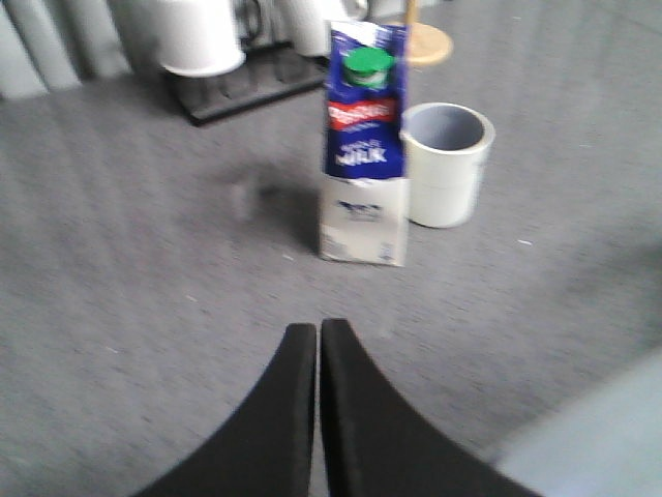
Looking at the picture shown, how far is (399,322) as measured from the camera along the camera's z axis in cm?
43.3

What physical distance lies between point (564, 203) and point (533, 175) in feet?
0.159

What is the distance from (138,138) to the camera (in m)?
0.634

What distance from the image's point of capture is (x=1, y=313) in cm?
44.3

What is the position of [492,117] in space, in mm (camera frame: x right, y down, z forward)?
(196, -131, 620)

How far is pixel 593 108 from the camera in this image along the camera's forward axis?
62.6 centimetres

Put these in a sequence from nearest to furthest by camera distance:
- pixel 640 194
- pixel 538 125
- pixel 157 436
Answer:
pixel 157 436, pixel 640 194, pixel 538 125

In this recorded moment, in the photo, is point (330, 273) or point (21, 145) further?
point (21, 145)

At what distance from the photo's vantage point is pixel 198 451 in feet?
0.221

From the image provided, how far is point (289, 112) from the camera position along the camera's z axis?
2.209 ft

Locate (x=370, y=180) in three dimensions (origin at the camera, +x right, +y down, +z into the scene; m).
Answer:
(0.032, -0.036, 0.408)

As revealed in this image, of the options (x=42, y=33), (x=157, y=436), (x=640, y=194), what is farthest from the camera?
(x=42, y=33)

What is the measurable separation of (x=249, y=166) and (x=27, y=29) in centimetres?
37.0

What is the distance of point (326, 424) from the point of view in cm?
9.3

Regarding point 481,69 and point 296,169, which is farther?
point 481,69

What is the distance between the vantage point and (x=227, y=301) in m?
0.451

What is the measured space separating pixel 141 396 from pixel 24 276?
18.4 cm

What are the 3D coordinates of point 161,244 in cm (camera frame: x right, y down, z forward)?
(-16.8, 1.9, 50.3)

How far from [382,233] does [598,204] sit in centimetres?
22.9

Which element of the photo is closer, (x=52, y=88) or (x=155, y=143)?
(x=155, y=143)

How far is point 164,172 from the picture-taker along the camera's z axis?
0.585m

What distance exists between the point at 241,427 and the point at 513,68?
72.4 cm

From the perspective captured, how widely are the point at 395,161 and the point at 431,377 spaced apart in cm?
17.1
